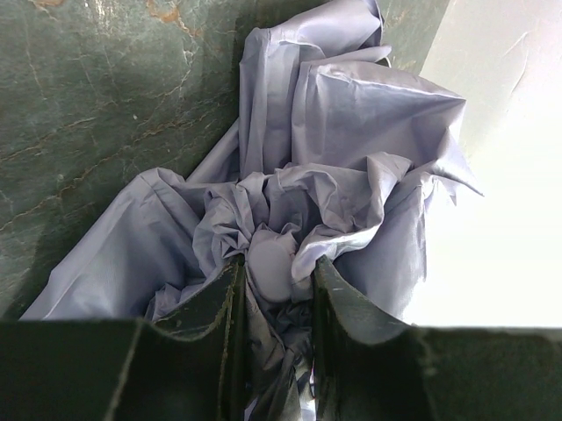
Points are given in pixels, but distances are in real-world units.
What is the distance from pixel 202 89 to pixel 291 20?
0.214 feet

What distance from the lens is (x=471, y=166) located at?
0.690 meters

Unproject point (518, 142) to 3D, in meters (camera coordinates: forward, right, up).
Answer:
(0.645, 0.440, 0.131)

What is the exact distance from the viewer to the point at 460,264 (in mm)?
757

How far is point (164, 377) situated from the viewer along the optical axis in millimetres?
46

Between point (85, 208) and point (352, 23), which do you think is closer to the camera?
point (85, 208)

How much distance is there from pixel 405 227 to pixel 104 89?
0.138 meters

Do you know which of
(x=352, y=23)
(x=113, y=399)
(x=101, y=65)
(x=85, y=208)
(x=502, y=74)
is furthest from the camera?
(x=502, y=74)

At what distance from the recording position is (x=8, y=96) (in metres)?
0.107

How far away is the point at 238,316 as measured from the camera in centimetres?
8.9

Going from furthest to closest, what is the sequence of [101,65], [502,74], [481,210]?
[481,210], [502,74], [101,65]

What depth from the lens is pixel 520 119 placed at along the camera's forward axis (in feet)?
2.079

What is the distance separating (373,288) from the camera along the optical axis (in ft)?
0.506

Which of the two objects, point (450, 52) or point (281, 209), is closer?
point (281, 209)

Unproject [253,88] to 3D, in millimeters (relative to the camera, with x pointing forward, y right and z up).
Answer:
(194, -19, 70)

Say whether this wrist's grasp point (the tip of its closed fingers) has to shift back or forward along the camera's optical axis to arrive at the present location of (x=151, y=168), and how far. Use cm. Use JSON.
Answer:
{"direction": "forward", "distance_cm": 2.4}

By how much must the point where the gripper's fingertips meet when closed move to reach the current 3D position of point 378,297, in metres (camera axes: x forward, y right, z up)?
(0.002, 0.042, -0.018)

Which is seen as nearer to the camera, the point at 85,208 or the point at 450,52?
the point at 85,208

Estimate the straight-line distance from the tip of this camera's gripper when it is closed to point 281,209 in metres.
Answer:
0.021

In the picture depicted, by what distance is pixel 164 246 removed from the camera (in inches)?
6.73

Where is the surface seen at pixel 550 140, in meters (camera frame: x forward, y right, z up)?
(0.624, 0.484, 0.130)

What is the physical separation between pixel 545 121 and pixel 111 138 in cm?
73.4

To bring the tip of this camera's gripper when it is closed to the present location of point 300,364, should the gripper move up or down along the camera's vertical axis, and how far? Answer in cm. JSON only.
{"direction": "down", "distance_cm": 3.7}

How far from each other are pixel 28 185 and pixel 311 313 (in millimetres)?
113

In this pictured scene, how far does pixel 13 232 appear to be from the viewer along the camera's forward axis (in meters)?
0.128

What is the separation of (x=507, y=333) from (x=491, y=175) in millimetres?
759

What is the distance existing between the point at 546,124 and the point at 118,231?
29.07 inches
